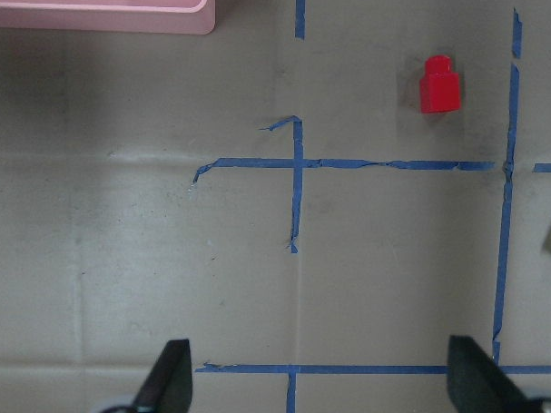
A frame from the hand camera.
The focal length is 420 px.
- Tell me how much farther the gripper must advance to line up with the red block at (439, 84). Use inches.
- approximately 11.5 in
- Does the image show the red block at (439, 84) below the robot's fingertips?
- no
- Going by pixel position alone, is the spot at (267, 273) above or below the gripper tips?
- above
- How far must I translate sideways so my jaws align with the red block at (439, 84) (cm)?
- right: 14.6 cm
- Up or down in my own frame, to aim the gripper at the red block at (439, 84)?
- up
